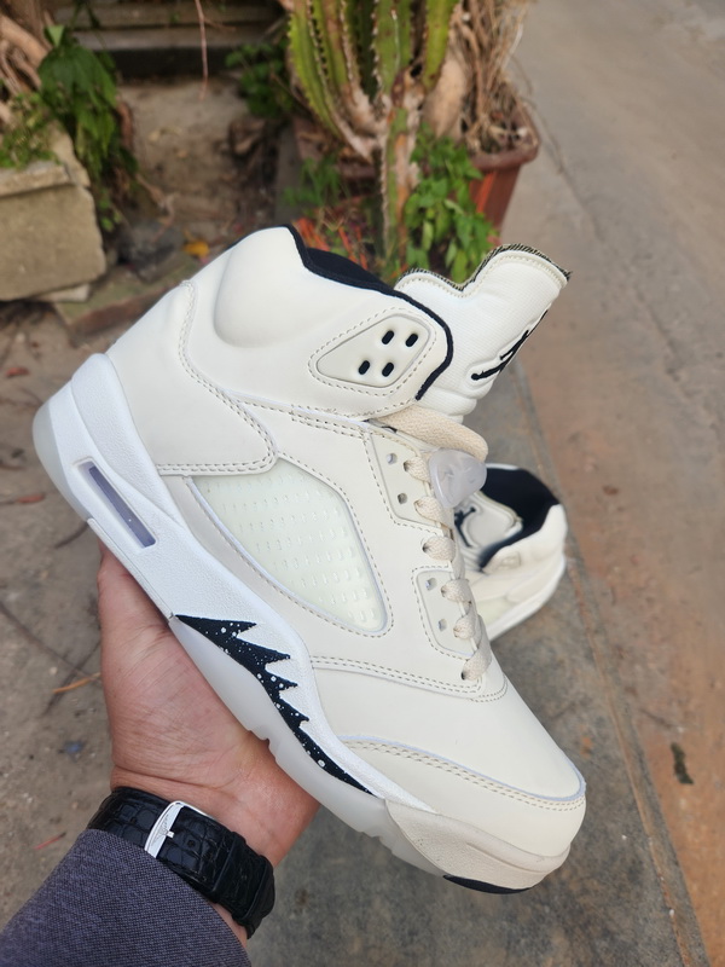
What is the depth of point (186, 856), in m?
0.225
